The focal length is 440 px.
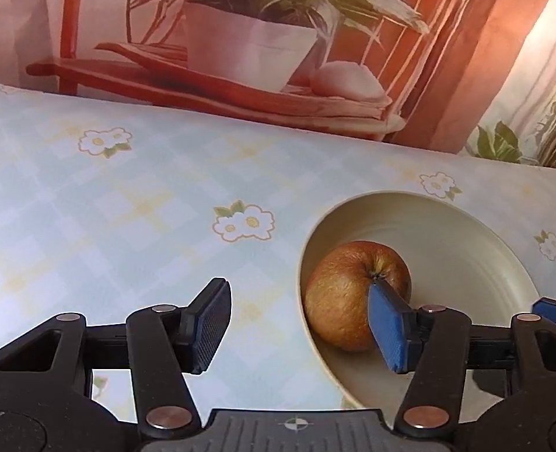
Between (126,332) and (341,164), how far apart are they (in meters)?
0.312

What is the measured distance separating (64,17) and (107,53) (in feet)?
0.217

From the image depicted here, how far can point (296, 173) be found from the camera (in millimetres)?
363

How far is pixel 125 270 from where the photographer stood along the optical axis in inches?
10.57

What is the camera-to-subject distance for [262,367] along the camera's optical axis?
0.249 metres

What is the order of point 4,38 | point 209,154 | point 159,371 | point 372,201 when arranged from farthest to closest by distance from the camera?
1. point 4,38
2. point 209,154
3. point 372,201
4. point 159,371

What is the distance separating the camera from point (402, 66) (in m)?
0.453

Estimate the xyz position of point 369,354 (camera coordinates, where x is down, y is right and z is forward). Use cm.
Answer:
(8.1, 5.7, 26.3)

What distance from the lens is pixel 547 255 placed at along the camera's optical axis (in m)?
0.368

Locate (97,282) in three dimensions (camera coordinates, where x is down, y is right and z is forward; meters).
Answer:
(0.037, -0.114, 0.258)

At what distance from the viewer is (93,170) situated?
12.36 inches

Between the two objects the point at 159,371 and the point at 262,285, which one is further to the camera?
the point at 262,285

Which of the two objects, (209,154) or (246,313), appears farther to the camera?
(209,154)

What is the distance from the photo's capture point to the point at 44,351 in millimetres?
85

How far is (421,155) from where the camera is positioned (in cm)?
43.1

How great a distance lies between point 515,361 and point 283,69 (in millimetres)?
417

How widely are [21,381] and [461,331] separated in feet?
0.299

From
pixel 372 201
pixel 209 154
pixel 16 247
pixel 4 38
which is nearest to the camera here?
pixel 16 247

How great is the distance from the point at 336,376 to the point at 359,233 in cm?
11.6

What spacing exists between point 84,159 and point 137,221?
0.076 metres

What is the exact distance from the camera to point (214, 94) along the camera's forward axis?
18.51 inches

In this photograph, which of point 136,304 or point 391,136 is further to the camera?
point 391,136

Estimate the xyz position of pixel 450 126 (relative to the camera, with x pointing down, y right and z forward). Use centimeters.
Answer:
(-13.0, 23.1, 54.0)
